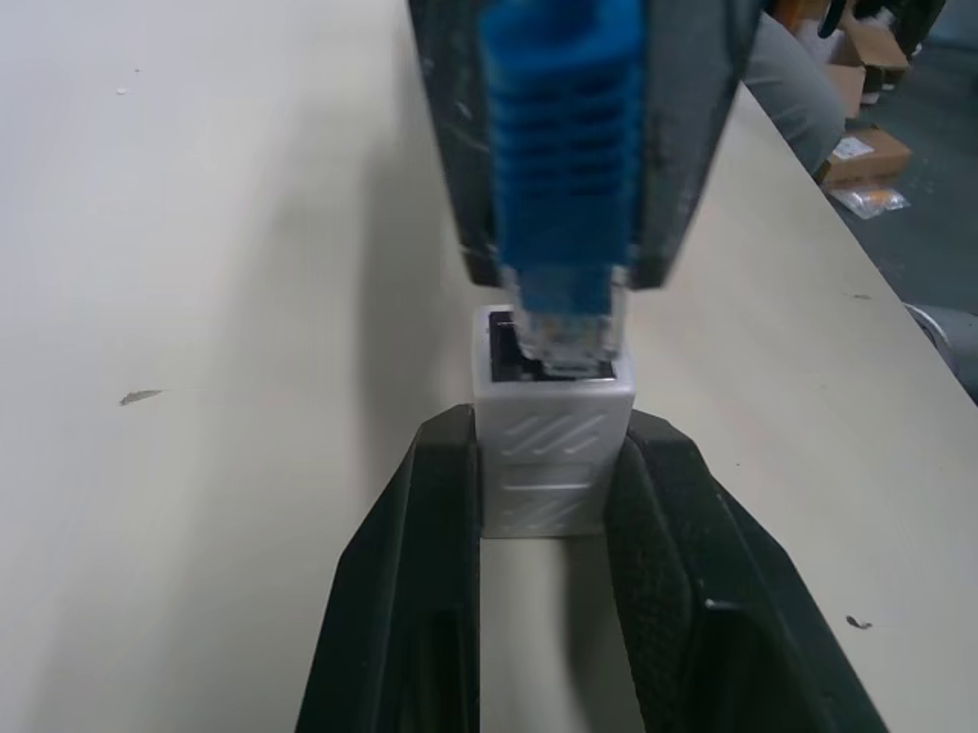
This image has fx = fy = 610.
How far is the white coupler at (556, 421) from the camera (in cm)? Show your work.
Real size ~ 1.9 cm
Edge pixels: (476, 421), (627, 421)
Size in pixels = 627 - 476 = 151 px
Depth = focal length * real size / size in pixels = 610 * 1.9 / 151 = 7.7 cm
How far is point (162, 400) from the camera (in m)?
0.12
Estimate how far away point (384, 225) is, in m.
0.17
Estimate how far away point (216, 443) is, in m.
0.12
